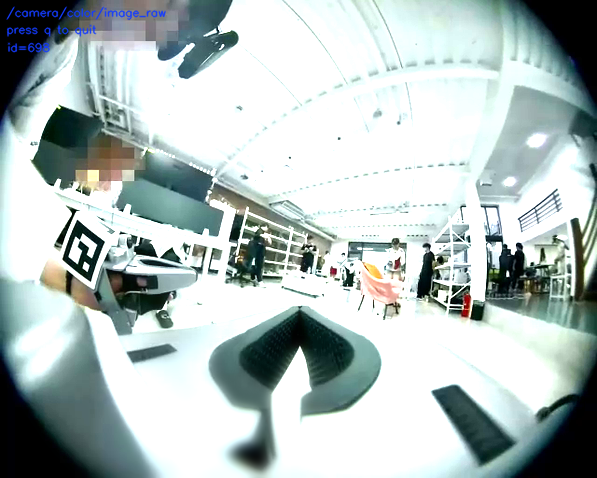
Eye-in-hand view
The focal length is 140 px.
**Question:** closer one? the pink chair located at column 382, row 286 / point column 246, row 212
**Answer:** pink chair located at column 382, row 286

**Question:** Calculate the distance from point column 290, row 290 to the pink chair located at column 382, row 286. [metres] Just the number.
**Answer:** 2.18

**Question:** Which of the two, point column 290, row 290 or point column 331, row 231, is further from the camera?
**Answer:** point column 331, row 231

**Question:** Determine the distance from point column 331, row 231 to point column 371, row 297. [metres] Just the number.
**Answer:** 3.49

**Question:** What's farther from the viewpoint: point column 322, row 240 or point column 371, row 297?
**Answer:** point column 322, row 240

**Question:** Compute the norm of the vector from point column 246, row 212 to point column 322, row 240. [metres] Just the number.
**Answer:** 2.95

